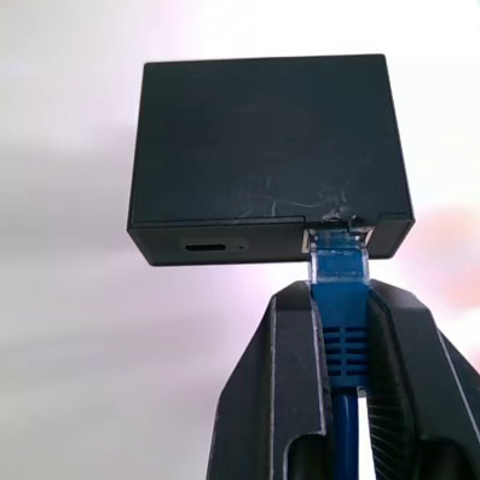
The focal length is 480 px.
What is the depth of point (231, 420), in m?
0.064
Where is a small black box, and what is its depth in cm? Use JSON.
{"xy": [271, 158], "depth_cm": 9.9}
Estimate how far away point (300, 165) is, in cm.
9.9
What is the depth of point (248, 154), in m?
0.099
